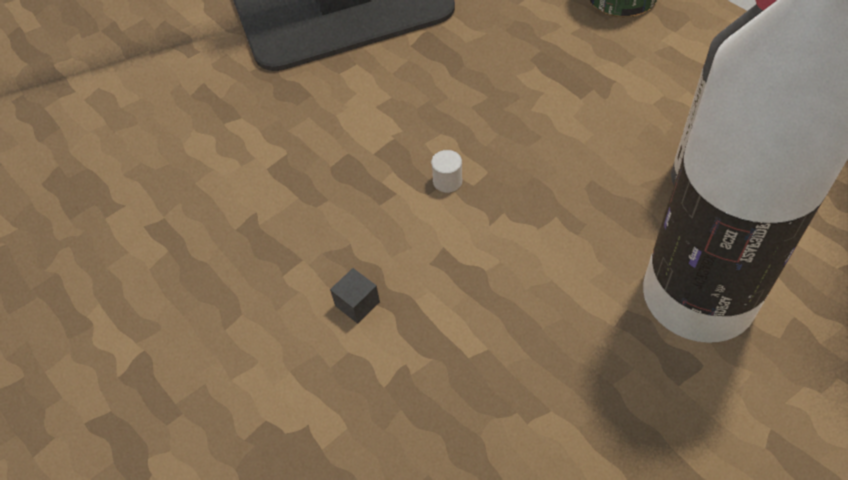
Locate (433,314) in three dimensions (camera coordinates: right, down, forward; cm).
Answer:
(0.8, 5.9, 62.3)

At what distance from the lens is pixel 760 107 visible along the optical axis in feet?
1.34

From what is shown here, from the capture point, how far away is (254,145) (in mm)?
740

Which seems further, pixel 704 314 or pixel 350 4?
pixel 350 4

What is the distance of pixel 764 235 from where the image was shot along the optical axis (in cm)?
47.9

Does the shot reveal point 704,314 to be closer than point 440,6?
Yes

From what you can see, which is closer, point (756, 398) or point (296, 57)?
point (756, 398)

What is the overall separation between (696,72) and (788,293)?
0.25 m

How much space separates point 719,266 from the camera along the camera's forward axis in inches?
20.25

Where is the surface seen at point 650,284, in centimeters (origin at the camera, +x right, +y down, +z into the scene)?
(17.4, 3.4, 60.0)

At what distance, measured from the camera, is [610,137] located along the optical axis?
28.27 inches

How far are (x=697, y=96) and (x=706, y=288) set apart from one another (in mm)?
159

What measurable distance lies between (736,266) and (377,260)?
0.28 metres

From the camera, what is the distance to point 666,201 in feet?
2.21

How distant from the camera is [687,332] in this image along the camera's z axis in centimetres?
59.1

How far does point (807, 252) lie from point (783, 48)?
294mm

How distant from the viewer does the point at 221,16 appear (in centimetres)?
85.2
